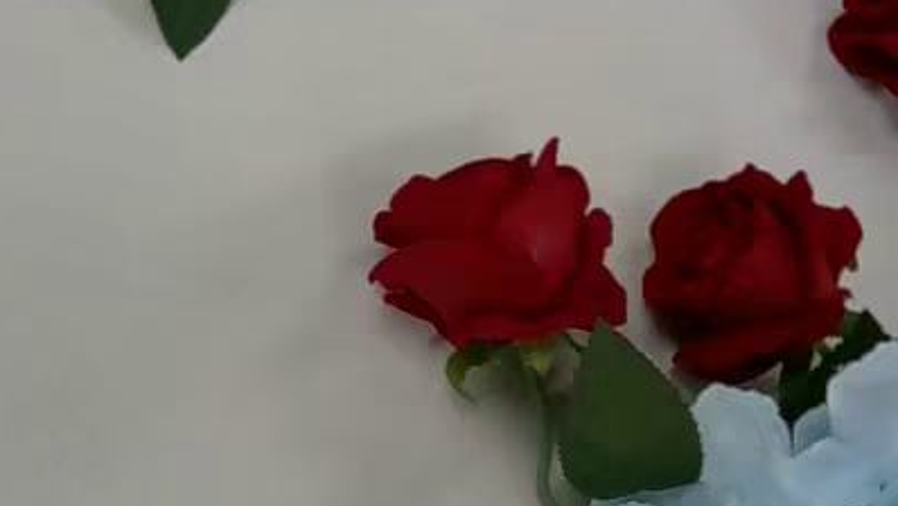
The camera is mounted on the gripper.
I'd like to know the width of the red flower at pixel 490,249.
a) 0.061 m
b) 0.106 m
a
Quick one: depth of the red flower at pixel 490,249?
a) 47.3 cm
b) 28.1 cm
b
